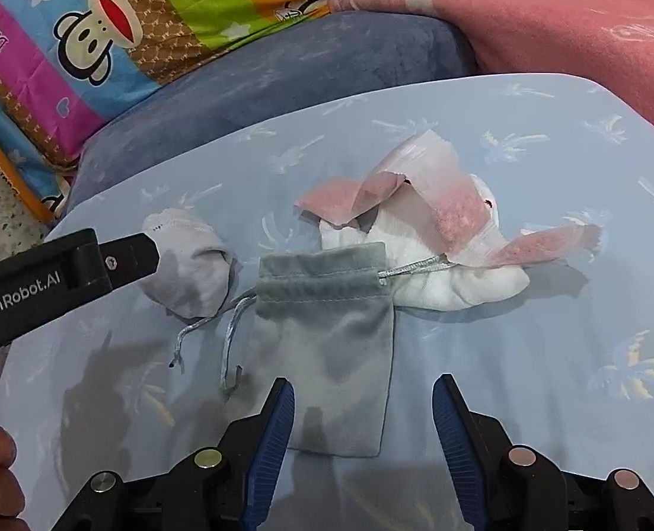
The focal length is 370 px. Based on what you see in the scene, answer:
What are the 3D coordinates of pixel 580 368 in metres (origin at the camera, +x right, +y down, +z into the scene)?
(0.103, 0.040, 0.120)

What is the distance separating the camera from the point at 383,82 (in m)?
0.517

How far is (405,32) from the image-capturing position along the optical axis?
499mm

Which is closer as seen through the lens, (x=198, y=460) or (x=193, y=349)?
(x=198, y=460)

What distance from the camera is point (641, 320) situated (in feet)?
0.393

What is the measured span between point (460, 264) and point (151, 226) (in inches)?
6.40

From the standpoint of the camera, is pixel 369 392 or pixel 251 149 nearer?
pixel 369 392

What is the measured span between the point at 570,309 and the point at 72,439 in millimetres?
296

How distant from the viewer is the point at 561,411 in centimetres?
11.3

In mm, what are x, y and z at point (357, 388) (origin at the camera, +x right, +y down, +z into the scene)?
(13, 51, 148)

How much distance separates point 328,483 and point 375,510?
2.2cm

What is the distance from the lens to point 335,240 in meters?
0.181

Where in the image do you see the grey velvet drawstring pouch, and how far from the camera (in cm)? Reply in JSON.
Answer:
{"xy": [328, 346], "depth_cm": 16.5}

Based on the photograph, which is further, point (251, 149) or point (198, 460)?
point (251, 149)

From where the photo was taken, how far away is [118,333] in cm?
22.3

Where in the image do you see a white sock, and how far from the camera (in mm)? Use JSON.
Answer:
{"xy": [455, 280], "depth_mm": 141}

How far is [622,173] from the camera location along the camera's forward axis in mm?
177

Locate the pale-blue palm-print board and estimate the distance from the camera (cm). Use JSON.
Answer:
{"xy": [627, 269], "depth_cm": 13.8}

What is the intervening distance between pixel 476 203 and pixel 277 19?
830 mm

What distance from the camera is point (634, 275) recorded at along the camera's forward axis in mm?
134
